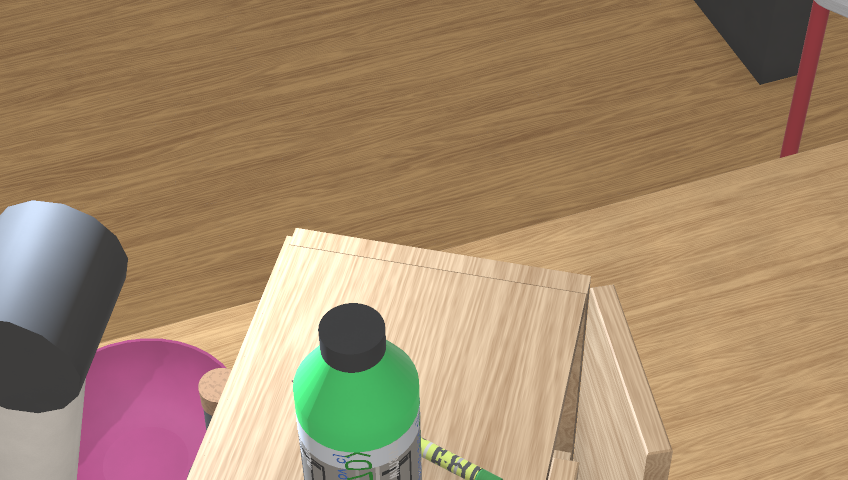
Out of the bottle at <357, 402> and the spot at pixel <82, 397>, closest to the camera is the bottle at <357, 402>.
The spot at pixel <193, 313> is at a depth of two hundred forty-nine centimetres.
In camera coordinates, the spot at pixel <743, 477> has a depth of one hundred thirty-five centimetres.
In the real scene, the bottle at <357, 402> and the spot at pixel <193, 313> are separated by one hundred eighty-four centimetres, point to point.
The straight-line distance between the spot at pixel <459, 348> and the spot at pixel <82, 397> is twenty-four centimetres.
